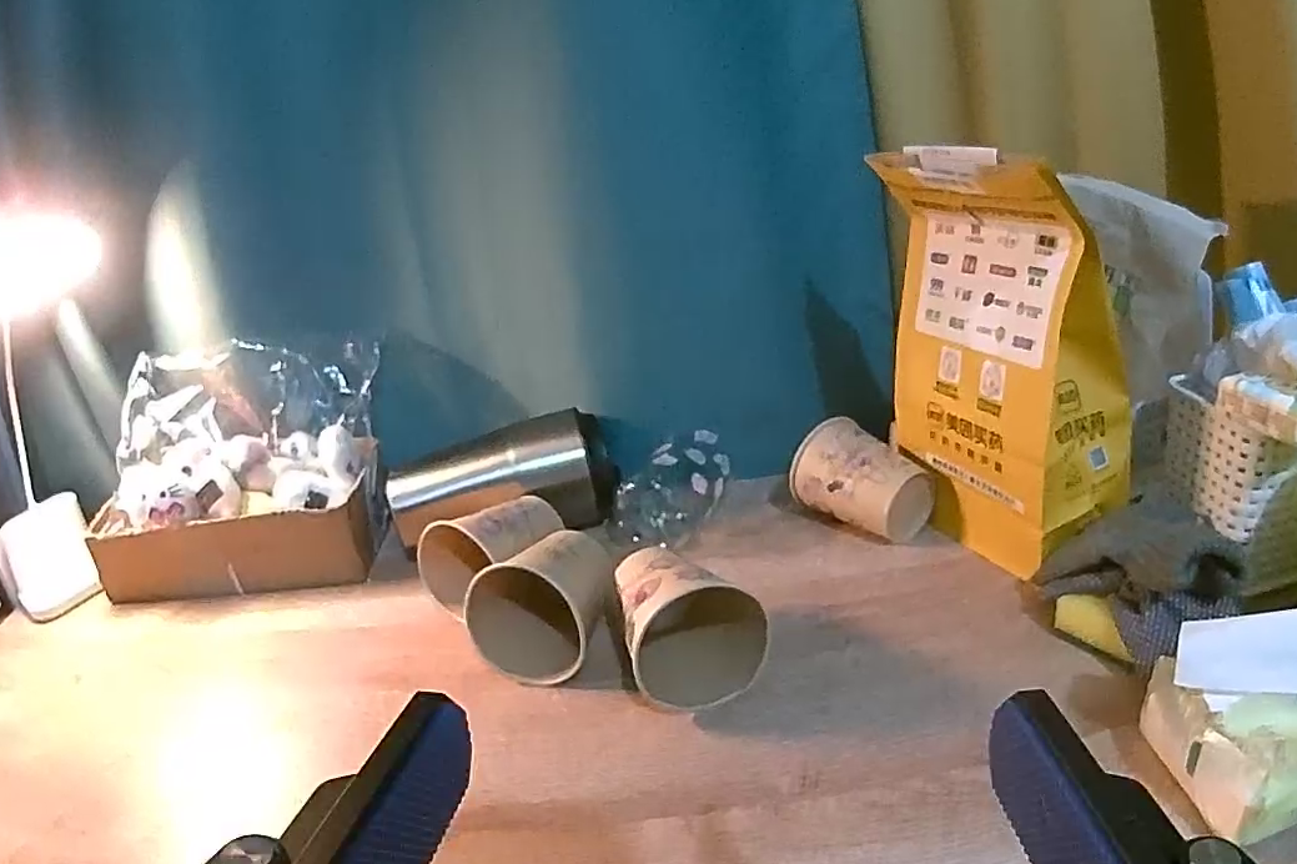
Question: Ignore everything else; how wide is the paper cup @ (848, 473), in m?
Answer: About 0.059 m.

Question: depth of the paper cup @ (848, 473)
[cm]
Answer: About 51.8 cm.

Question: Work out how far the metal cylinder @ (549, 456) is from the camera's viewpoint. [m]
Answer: About 0.535 m.

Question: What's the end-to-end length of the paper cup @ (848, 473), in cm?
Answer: About 10.2 cm.

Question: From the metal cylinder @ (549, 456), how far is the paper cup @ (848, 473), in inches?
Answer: About 8.2 in.

